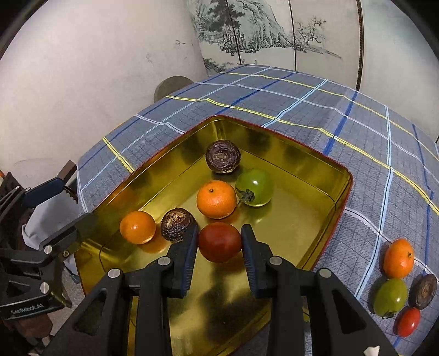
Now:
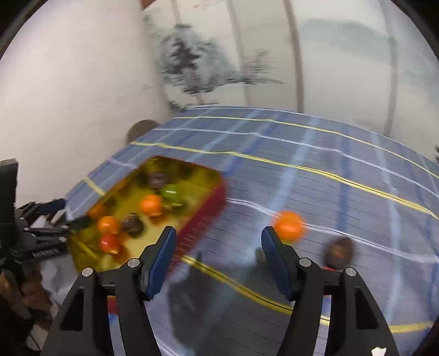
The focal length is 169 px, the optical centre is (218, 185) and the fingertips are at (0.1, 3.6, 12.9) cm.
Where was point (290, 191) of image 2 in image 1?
[393, 204]
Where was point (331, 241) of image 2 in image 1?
[421, 277]
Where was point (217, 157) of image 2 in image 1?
[303, 131]
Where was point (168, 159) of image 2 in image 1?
[238, 122]
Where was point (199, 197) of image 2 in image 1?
[295, 195]
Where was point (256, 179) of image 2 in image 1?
[359, 177]
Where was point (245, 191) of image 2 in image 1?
[351, 194]
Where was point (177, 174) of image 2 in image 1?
[247, 148]
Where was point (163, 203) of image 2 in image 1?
[235, 197]
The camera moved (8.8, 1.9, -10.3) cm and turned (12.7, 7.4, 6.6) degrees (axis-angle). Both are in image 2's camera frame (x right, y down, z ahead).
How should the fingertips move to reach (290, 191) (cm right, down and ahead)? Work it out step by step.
Same point in image 1: (393, 204)
Lens distortion: too large to triangulate
Depth ≈ 24.5 cm
Right of the camera ≈ 11.3 cm
Down from the camera ≈ 0.9 cm
From the fingertips = (right, down, depth) − fingertips = (11.3, 0.9, 24.5) − (0.1, 3.6, 12.9) = (11.2, -2.7, 11.6) cm
Between the fingers? no
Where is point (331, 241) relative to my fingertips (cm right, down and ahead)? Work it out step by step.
Same point in image 1: (421, 277)
Lens distortion: too large to triangulate
Depth ≈ 16.7 cm
Right of the camera ≈ 14.2 cm
Down from the camera ≈ 7.0 cm
From the fingertips = (right, down, depth) − fingertips = (14.2, 7.0, 16.7) − (0.1, 3.6, 12.9) = (14.1, 3.4, 3.8) cm
Between the fingers? no
